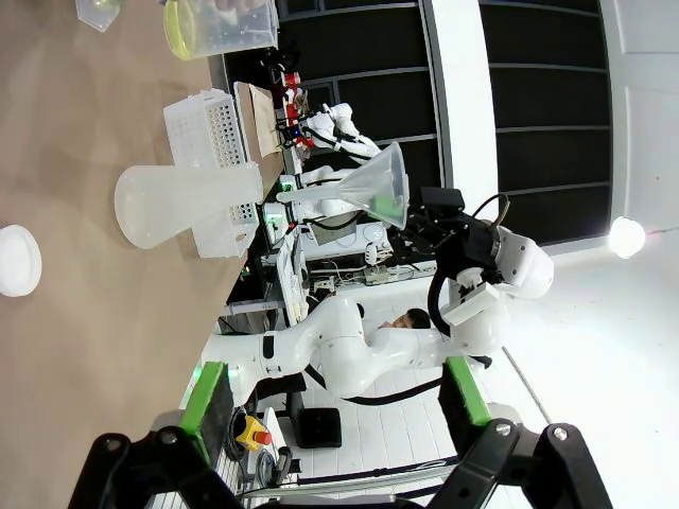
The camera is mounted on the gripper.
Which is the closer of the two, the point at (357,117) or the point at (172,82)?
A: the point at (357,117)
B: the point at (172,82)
B
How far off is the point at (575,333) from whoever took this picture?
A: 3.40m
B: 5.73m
A
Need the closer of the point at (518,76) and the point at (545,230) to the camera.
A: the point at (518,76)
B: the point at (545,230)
A
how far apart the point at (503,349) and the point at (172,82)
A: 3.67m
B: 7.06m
A
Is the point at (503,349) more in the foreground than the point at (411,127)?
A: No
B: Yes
B
